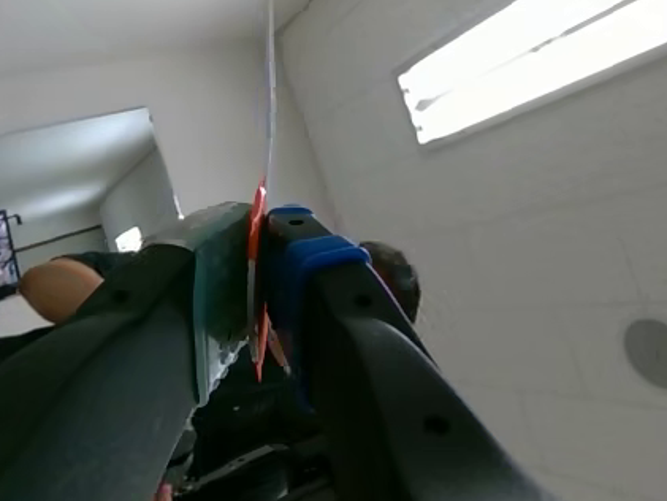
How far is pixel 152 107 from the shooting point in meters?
2.519

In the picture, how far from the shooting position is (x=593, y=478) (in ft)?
6.855

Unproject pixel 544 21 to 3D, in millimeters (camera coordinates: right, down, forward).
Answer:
(555, -603, 1602)

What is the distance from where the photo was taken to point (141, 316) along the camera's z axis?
8.3cm

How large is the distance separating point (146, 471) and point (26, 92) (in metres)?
2.594

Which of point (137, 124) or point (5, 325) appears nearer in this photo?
point (5, 325)

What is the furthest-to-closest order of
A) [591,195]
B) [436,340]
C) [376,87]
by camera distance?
[436,340] > [376,87] > [591,195]

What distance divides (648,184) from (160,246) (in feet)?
5.454

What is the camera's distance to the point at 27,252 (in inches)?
105.07

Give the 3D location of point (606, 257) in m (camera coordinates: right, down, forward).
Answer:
(0.750, 0.018, 1.723)

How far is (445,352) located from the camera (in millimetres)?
2512

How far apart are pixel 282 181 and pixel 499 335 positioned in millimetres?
1139

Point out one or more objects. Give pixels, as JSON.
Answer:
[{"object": "thin pale strip", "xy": [270, 89]}]

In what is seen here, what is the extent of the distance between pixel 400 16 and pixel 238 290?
2.071m

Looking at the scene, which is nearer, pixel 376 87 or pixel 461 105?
pixel 461 105

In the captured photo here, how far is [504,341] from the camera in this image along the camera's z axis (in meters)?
2.198

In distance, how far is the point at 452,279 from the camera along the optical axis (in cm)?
230.3

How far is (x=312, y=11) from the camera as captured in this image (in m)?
2.396
